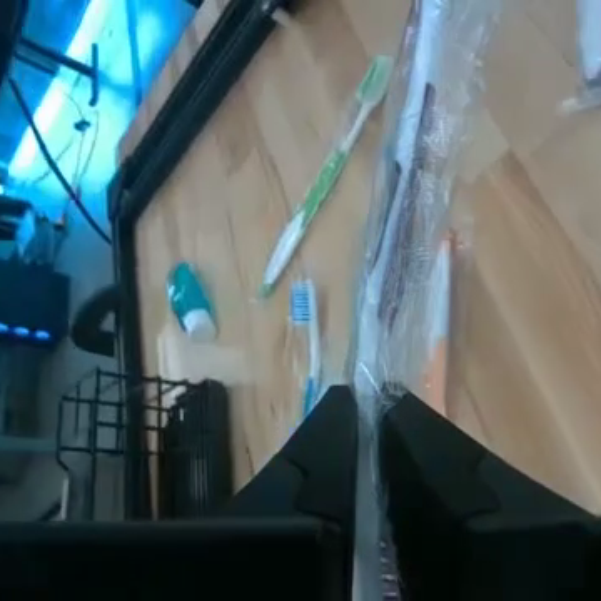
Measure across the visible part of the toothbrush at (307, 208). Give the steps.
Real size: about 19.0 cm
Opposite edges: (260, 296), (389, 58)
Size in the image = sqrt((389 - 260)^2 + (296 - 58)^2) = 271 px
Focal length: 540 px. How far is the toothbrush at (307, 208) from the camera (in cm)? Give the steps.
Distance = focal length * real size / size in the image = 540 * 19.0 / 271 = 37.9 cm
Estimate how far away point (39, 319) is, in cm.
339.6
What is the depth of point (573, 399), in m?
0.23
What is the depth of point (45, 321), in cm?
341.2
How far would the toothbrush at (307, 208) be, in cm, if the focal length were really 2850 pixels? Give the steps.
Distance = focal length * real size / size in the image = 2850 * 19.0 / 271 = 199.8 cm
